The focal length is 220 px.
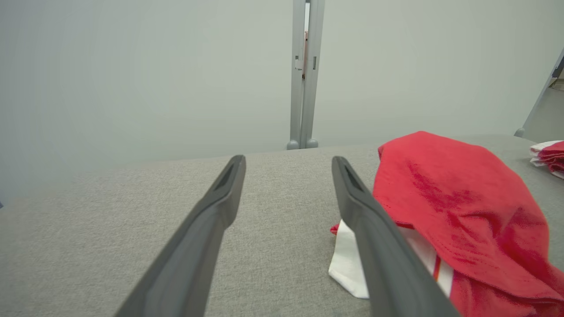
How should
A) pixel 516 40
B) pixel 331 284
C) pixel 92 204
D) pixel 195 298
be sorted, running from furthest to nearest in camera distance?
pixel 516 40 → pixel 92 204 → pixel 331 284 → pixel 195 298

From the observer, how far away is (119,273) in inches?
7.53

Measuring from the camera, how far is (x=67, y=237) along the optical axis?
227mm

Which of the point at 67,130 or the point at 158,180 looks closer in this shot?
the point at 158,180

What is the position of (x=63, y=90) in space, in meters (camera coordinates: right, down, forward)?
(-0.566, -0.160, 0.531)

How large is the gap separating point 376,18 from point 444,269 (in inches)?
24.90

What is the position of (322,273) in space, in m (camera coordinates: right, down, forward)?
(0.037, 0.111, 0.193)

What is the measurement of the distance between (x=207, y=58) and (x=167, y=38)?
0.333 ft

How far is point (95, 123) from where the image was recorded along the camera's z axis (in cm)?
58.3

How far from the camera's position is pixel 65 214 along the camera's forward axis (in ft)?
0.849

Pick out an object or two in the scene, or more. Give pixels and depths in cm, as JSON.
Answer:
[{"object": "grey metal post", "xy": [309, 88], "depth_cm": 64.0}]

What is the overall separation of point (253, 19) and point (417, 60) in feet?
1.655

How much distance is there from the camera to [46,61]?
49.3 cm

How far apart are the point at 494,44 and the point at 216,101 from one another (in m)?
0.902

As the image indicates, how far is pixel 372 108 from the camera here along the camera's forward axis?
70.5cm

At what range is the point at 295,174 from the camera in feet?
1.080

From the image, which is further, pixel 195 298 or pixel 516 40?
pixel 516 40

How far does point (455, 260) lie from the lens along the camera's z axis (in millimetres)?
143
